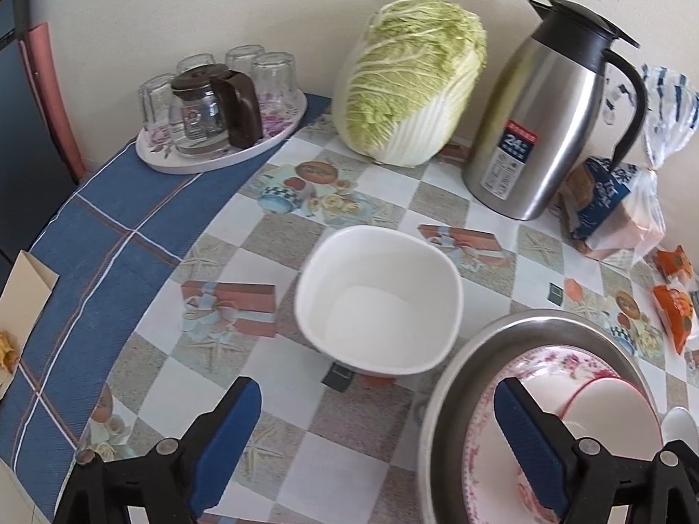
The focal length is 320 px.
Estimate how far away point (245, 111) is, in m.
0.30
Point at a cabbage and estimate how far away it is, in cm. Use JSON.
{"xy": [413, 82], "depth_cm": 25.3}
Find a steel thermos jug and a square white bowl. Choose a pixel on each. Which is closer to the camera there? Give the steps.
Steel thermos jug: pixel (548, 109), depth ≈ 24.6 cm
Square white bowl: pixel (382, 300), depth ≈ 27.6 cm
Compare the depths: 24.6 < 27.6
Answer: steel thermos jug
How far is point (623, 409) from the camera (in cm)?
16.6
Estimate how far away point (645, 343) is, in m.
0.30
